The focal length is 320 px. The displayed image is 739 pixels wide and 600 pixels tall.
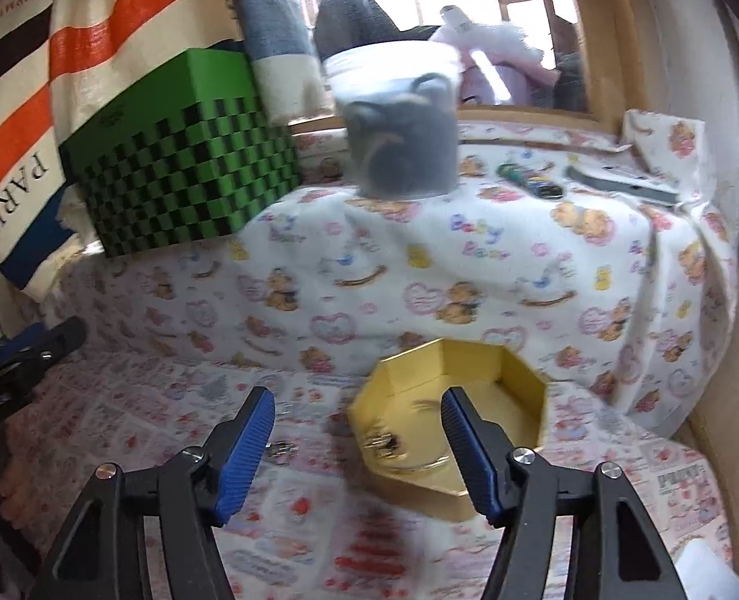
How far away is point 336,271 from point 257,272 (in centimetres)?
6.2

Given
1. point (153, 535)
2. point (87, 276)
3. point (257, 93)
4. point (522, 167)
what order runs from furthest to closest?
1. point (87, 276)
2. point (522, 167)
3. point (257, 93)
4. point (153, 535)

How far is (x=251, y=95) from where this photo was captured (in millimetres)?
196

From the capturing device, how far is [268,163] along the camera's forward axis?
23.2 cm

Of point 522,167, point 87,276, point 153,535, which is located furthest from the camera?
point 87,276

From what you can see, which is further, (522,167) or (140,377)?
(140,377)

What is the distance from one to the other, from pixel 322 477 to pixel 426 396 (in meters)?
0.10

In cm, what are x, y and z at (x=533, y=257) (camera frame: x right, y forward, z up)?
(10.2, 17.8, 2.7)

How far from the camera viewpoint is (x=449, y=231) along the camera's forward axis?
18.4 centimetres

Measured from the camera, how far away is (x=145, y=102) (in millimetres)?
143

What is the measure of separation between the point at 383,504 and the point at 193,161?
0.24 m

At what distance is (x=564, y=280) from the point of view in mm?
180

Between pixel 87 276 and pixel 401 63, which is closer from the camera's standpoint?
pixel 401 63

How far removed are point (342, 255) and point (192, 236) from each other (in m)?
0.11

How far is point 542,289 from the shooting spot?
18.8cm

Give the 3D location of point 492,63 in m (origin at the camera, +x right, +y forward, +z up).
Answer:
(0.143, 0.271, 0.272)

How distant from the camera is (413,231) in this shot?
0.19 meters

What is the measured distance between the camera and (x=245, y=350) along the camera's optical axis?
11.30 inches

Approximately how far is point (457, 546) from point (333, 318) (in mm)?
182

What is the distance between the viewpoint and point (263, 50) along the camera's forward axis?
168 mm

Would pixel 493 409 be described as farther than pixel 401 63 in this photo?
Yes

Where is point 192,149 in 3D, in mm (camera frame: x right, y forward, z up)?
(-110, 162, 96)

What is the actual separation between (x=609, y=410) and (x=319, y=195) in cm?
29.1
